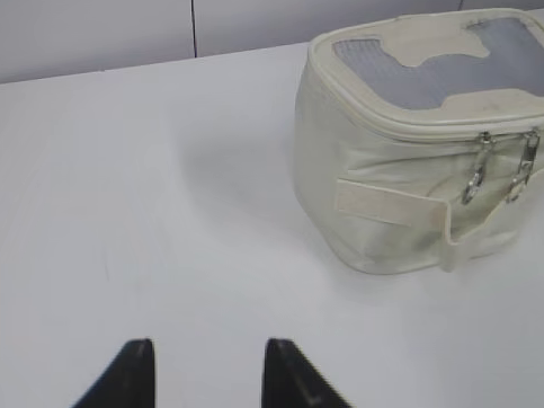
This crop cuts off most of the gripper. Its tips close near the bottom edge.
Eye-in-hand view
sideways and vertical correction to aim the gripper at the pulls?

right 18.7 centimeters / up 0.0 centimeters

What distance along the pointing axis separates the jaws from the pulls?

21.8 centimeters

